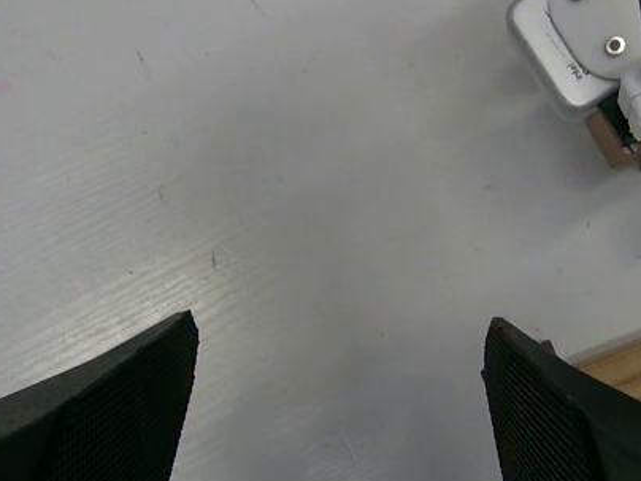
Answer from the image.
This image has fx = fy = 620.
Q: How far off is point (108, 154) from point (10, 10)?
A) 3 inches
B) 2 inches
A: A) 3 inches
Q: How far is point (394, 135) from me, looking through this camera?
A) 7 inches
B) 12 inches
A: B) 12 inches
Q: i need the depth for point (310, 386)
A) 38 inches
B) 70 inches
C) 21 inches
D) 11 inches
A: D) 11 inches
Q: Roughly how far is point (446, 223) from point (151, 40) in the actual scene?
A) 5 inches
B) 7 inches
A: B) 7 inches
